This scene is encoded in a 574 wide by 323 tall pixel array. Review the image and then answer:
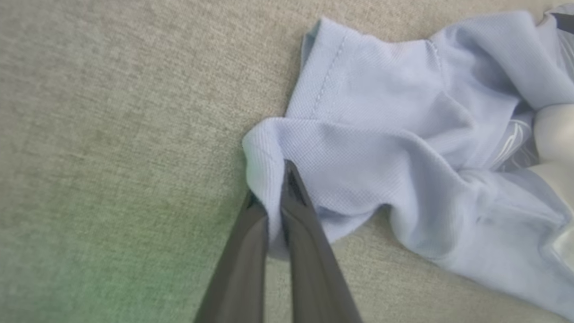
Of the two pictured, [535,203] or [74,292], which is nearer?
[74,292]

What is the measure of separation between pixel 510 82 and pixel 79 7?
0.651 ft

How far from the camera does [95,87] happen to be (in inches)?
2.92

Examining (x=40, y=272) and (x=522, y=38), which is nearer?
(x=40, y=272)

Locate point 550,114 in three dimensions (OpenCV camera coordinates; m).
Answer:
(0.149, -0.026, 0.149)

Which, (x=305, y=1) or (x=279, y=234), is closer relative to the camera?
(x=279, y=234)

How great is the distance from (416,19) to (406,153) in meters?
0.075

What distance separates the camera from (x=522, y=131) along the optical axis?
158 millimetres

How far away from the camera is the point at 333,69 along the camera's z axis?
10.2 cm

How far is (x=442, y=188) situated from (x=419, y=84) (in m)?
0.047

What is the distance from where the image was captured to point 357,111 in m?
0.113

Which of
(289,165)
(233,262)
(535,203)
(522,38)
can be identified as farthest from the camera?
(535,203)

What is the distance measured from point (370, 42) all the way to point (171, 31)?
2.96 inches

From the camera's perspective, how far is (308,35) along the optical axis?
0.101 m

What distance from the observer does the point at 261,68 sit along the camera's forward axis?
9.7 centimetres

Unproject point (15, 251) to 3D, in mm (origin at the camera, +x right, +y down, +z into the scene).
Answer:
(-82, 28, 70)

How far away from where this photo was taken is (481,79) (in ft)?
0.453

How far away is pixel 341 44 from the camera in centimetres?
9.9

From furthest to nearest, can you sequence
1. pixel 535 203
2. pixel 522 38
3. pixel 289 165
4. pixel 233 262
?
pixel 535 203
pixel 522 38
pixel 289 165
pixel 233 262

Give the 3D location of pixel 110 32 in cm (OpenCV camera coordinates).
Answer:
(-5.5, -4.1, 7.4)

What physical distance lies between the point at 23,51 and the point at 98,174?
0.041 m

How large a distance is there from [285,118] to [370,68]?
0.043 m

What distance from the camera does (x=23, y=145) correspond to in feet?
0.222
